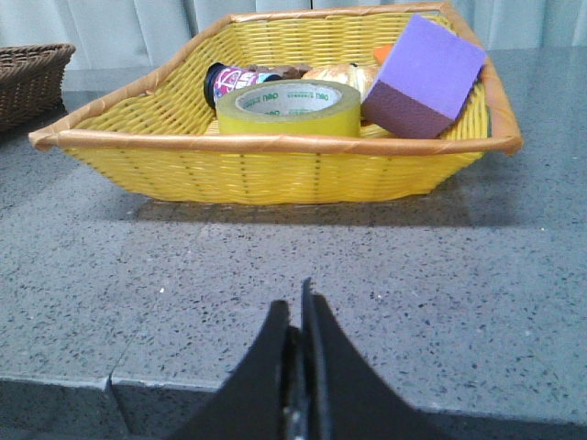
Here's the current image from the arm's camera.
**Given the gripper's current pointing direction, how far ahead of the fingertips is the yellow basket at column 276, row 169 in inches?**
about 6.9 inches

**Is the purple block at column 422, row 77 less than 4.5 inches from the gripper's fingertips? (yes/no)**
no

**What is the Euclidean distance from the gripper fingertips to the pink label at column 240, row 77 in inches?**
about 14.4 inches

**lateral delta fingertips to the yellow basket at column 276, row 169
I need it in inches.**
0.5 inches to the left

